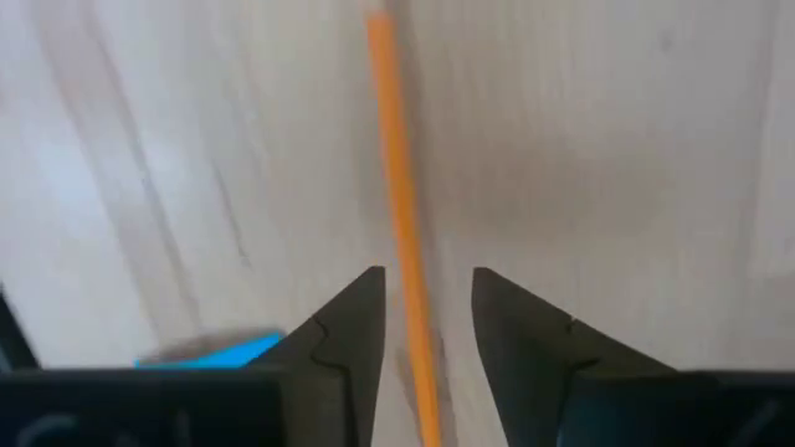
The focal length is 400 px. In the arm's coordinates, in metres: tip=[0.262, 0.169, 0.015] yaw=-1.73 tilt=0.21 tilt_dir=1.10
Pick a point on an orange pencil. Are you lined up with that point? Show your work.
Orange pencil: at (400, 198)
Going straight down, the gripper lands at: (445, 257)
Gap right in the image ≈ -0.014 m
Gap up in the image ≈ 0.020 m
Image right, in the arm's axes = (cos(yaw), sin(yaw)) = (cos(-1.73), sin(-1.73)) = (-0.159, -0.987)
Image up, in the arm's axes = (-sin(yaw), cos(yaw)) = (0.987, -0.159)
Move = gap right × image right + gap up × image up = -0.014 × (-0.159, -0.987) + 0.020 × (0.987, -0.159) = (0.022, 0.011) m
Target = tip + move = (0.262, 0.169) + (0.022, 0.011) = (0.284, 0.180) m
Distance to move = √(0.022² + 0.011²) = 0.025 m
Lined up (within 0.02 m)? 0.025 ≥ 0.02, so no
